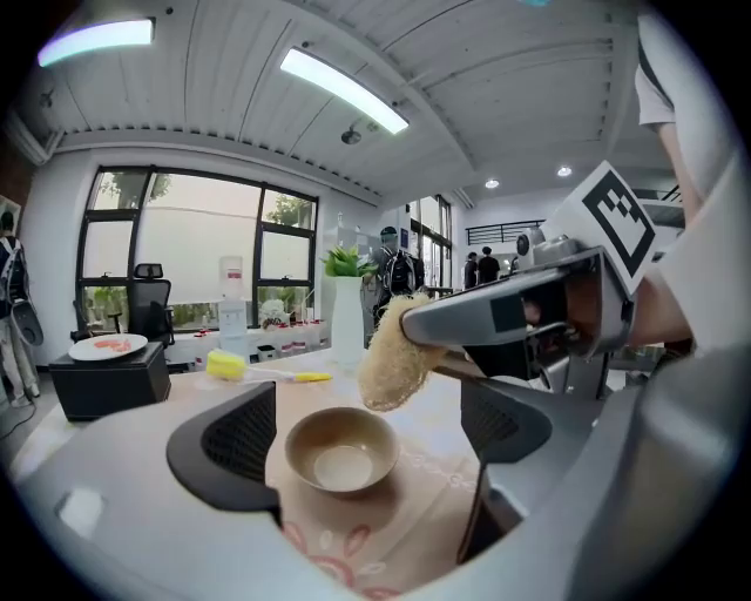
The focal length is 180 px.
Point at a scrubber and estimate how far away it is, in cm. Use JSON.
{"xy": [391, 351], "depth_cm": 12.5}
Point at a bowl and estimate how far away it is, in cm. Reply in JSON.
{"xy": [344, 448], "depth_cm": 18.0}
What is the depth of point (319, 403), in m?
0.282
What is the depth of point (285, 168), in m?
2.107
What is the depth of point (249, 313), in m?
2.282
